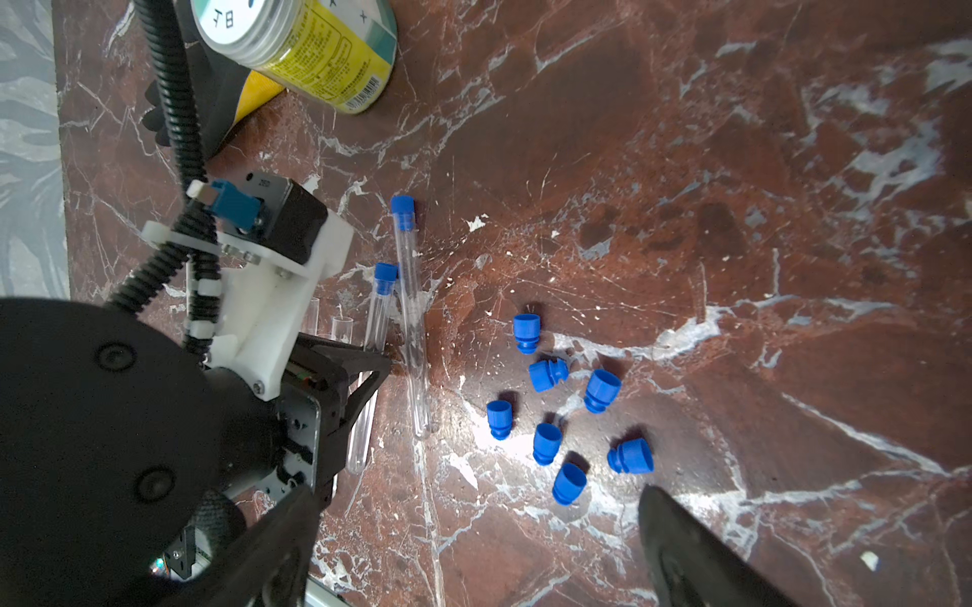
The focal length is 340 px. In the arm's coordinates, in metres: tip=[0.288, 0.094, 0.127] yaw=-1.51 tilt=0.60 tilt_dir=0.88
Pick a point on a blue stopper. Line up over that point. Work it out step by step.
Blue stopper: at (629, 458)
Where the gripper would land: (567, 383)
Gap right in the picture ≈ 0.035 m
Gap up in the picture ≈ -0.029 m
Picture right, in the arm's axes = (cos(yaw), sin(yaw)) = (cos(-1.51), sin(-1.51)) = (0.061, -0.998)
Picture up, in the arm's axes = (-sin(yaw), cos(yaw)) = (0.998, 0.061)
Move = gap right * picture right + gap up * picture up = 0.035 * (0.061, -0.998) + (-0.029) * (0.998, 0.061) = (-0.027, -0.037) m
Target = tip + move = (0.288, 0.094) + (-0.027, -0.037) = (0.261, 0.057) m
Length of the move = sqrt((-0.027)^2 + (-0.037)^2) = 0.046 m
Already lined up (within 0.02 m)? 0.046 >= 0.02, so no
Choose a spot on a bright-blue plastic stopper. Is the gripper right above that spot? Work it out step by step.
Bright-blue plastic stopper: at (497, 409)
Where the gripper would land: (567, 383)
Gap right in the picture ≈ -0.039 m
Gap up in the picture ≈ -0.018 m
Picture right, in the arm's axes = (cos(yaw), sin(yaw)) = (cos(-1.51), sin(-1.51)) = (0.061, -0.998)
Picture up, in the arm's axes = (-sin(yaw), cos(yaw)) = (0.998, 0.061)
Move = gap right * picture right + gap up * picture up = -0.039 * (0.061, -0.998) + (-0.018) * (0.998, 0.061) = (-0.020, 0.038) m
Target = tip + move = (0.288, 0.094) + (-0.020, 0.038) = (0.268, 0.132) m
Length of the move = sqrt((-0.020)^2 + 0.038^2) = 0.043 m
Lined up (within 0.02 m)? 0.043 >= 0.02, so no
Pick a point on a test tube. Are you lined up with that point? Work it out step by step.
Test tube: at (403, 203)
Where the gripper would land: (567, 383)
Gap right in the picture ≈ -0.114 m
Gap up in the picture ≈ 0.106 m
Picture right, in the arm's axes = (cos(yaw), sin(yaw)) = (cos(-1.51), sin(-1.51)) = (0.061, -0.998)
Picture up, in the arm's axes = (-sin(yaw), cos(yaw)) = (0.998, 0.061)
Move = gap right * picture right + gap up * picture up = -0.114 * (0.061, -0.998) + 0.106 * (0.998, 0.061) = (0.099, 0.120) m
Target = tip + move = (0.288, 0.094) + (0.099, 0.120) = (0.387, 0.214) m
Length of the move = sqrt(0.099^2 + 0.120^2) = 0.156 m
Lined up (within 0.02 m)? 0.156 >= 0.02, so no
